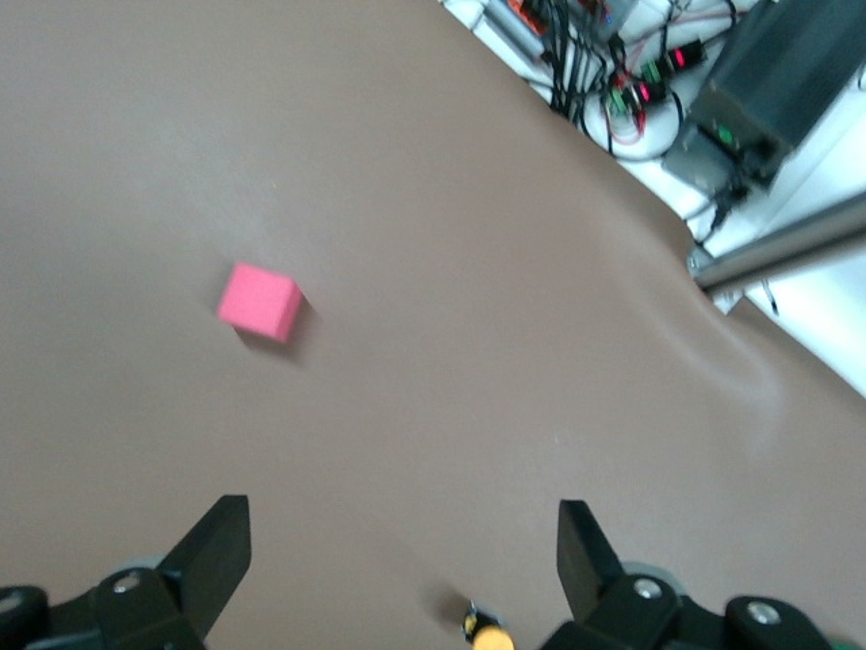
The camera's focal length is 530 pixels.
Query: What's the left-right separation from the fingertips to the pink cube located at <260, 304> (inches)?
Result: left: 6.5in
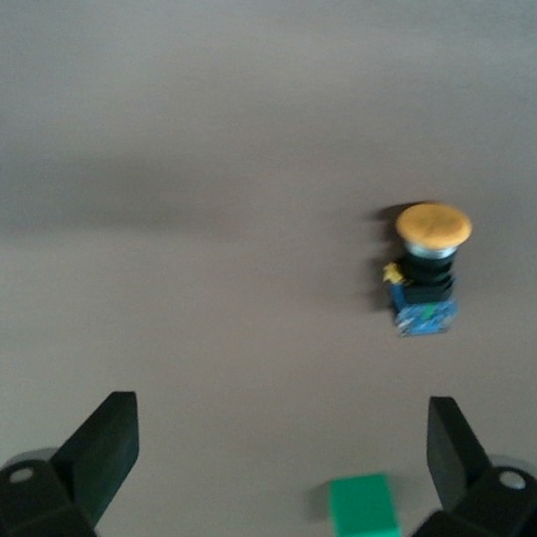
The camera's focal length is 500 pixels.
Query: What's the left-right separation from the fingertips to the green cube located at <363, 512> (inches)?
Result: right: 2.0in
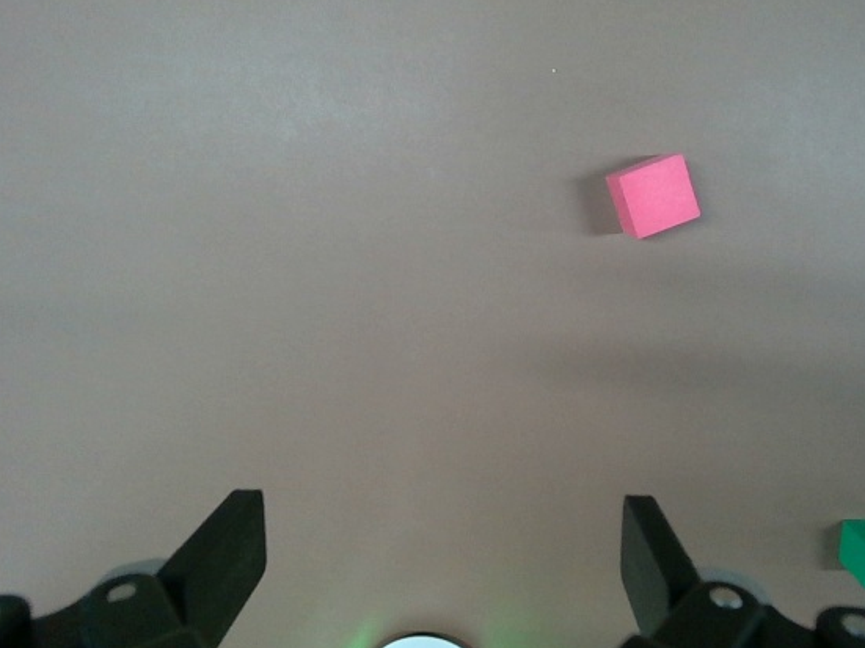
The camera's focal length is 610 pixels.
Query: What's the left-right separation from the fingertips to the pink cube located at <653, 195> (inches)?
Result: right: 6.4in
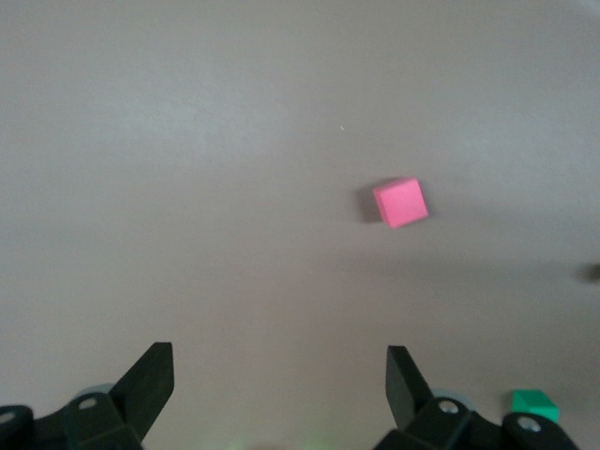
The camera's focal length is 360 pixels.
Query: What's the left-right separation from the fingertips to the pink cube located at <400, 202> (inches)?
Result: right: 6.2in
